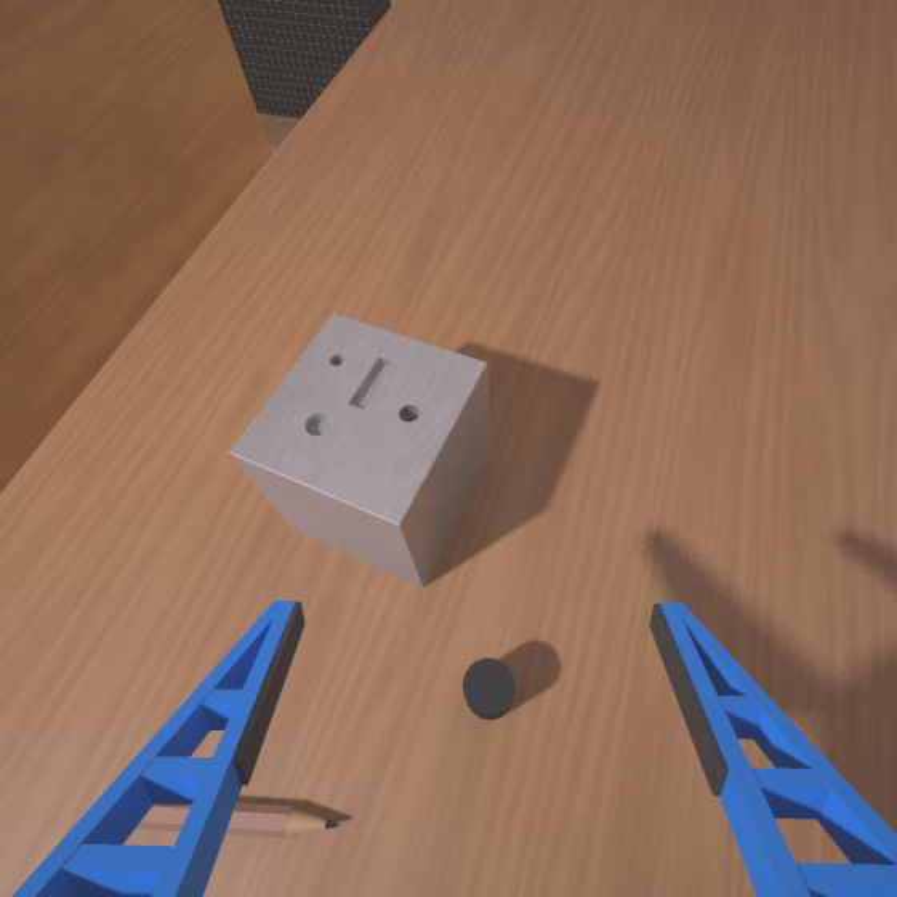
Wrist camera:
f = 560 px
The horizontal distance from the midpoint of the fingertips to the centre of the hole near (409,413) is 9.5 centimetres.
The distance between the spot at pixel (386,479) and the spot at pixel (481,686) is 8.6 centimetres.
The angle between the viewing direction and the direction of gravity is 30°.
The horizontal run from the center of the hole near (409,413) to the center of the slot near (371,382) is 2.2 centimetres.
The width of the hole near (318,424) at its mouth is 1.1 centimetres.
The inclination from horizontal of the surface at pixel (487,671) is 0°.
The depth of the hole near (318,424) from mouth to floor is 0.5 centimetres.
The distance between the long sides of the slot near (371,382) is 0.7 centimetres.
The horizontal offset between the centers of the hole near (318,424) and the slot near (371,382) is 2.7 centimetres.
